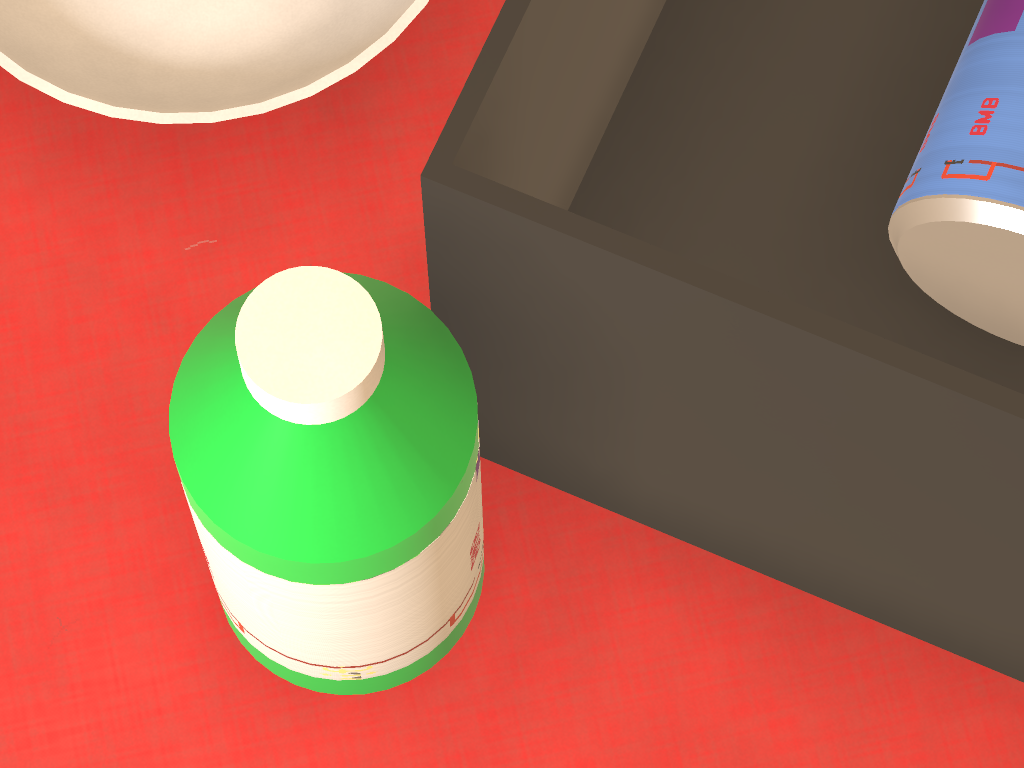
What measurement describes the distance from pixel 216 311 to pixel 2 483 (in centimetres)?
7.0

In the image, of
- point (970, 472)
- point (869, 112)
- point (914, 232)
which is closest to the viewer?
point (970, 472)

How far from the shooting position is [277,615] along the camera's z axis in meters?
0.745

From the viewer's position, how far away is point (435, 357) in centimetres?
70.1

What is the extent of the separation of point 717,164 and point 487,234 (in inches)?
7.07

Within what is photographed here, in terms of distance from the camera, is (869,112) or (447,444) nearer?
(447,444)

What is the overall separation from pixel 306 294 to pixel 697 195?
0.675ft

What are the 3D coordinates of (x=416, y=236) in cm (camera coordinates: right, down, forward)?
(-2.5, -3.8, 84.6)

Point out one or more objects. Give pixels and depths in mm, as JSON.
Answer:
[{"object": "bottle", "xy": [334, 478], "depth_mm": 683}]

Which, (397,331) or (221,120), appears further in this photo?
(221,120)

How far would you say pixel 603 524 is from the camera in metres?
0.820

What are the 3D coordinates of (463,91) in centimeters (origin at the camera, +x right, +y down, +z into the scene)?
(-1.0, -6.0, 67.4)

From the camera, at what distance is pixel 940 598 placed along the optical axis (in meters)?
0.774

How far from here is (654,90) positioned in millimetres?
857

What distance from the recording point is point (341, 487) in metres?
0.685

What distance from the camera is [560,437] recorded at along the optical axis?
785mm

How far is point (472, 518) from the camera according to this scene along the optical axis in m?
0.744

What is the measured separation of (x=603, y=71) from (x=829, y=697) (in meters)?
0.165
